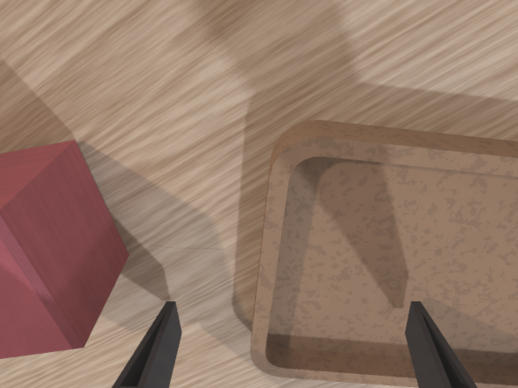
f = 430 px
<question>Please report the distance between the lens and the spot at (465, 187). In inches, please. A rough figure will do. Answer in JSON.</question>
<answer>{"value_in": 4}</answer>
<question>Give me the fingertip distance to the cube. In inches, please. A rough figure will do. Answer in JSON.</question>
<answer>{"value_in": 3}</answer>
<question>Want to know: the tray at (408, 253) or the spot at (264, 10), nearer the gripper tips? Answer in JSON.</question>
<answer>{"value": "tray"}</answer>
<question>gripper axis vs the spot at (465, 187): inside 0.98 inches? Answer in JSON.</question>
<answer>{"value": false}</answer>
